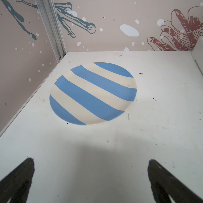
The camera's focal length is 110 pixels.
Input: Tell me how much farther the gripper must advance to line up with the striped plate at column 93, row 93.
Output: ~0.178 meters
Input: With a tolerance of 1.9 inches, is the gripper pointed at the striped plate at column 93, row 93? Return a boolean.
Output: True
